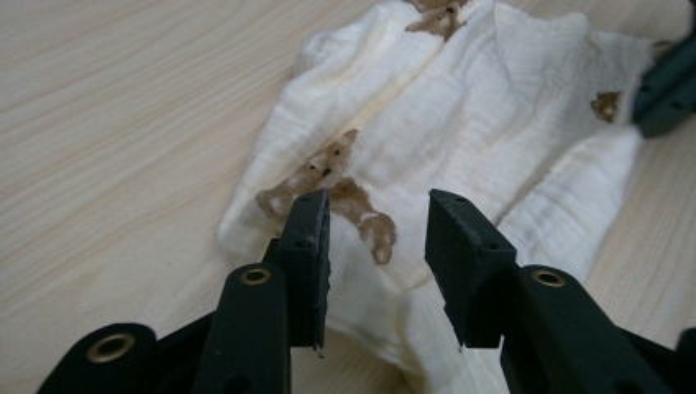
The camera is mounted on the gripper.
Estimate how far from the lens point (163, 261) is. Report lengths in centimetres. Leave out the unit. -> 14.7
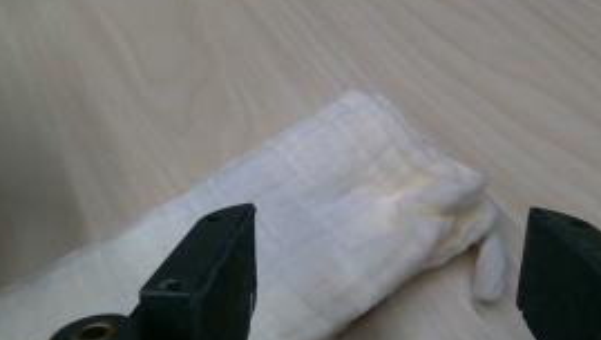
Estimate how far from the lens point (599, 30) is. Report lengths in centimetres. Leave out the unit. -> 21.6
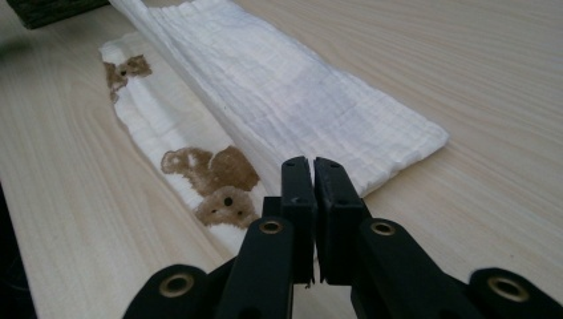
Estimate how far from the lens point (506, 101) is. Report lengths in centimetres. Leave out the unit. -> 19.9
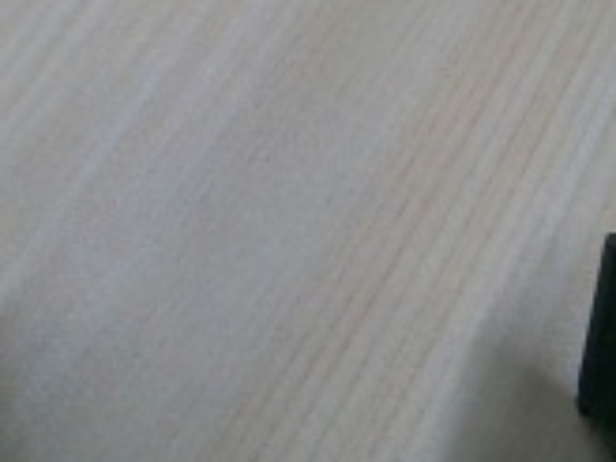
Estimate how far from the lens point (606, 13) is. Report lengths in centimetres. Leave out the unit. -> 14.1
